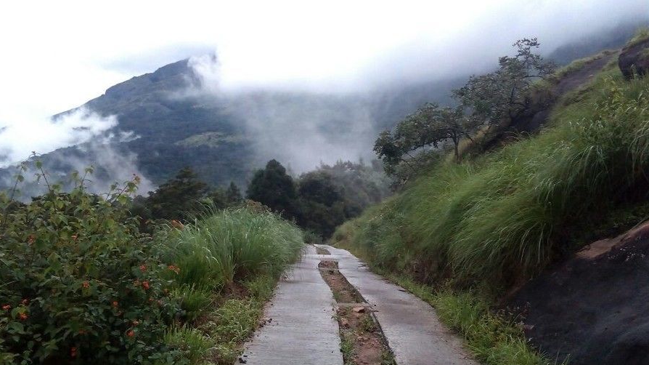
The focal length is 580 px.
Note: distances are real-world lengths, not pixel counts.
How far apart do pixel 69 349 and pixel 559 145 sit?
498 centimetres

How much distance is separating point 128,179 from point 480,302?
12.2 ft

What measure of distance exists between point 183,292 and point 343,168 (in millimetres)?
51597

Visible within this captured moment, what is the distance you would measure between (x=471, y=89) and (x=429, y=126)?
1.21 meters

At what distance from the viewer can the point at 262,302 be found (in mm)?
6893

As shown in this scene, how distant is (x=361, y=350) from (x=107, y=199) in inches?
110

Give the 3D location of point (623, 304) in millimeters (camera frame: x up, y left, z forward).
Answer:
(-852, -2097, 4107)

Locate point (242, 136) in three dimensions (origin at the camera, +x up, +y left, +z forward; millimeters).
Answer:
(4237, 7514, 53540)

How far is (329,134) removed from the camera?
62415 millimetres

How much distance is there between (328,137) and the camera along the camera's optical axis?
62.4 m

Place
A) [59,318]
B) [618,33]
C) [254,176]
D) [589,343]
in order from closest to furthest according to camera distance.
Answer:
1. [59,318]
2. [589,343]
3. [618,33]
4. [254,176]

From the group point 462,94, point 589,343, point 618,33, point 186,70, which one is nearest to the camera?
point 589,343

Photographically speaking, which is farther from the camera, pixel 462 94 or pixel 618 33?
pixel 618 33

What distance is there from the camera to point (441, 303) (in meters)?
6.79

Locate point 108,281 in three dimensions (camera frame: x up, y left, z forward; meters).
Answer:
(-0.62, 1.37, 3.66)

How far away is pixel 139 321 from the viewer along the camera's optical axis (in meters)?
3.54

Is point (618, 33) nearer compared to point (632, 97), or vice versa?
point (632, 97)

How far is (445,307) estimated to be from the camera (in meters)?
6.45

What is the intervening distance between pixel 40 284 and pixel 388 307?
15.4 feet

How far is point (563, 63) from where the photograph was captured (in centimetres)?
1600

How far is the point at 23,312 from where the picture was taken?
10.2 ft

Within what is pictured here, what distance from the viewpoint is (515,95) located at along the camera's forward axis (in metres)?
12.5

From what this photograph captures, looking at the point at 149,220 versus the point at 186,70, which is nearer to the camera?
the point at 149,220
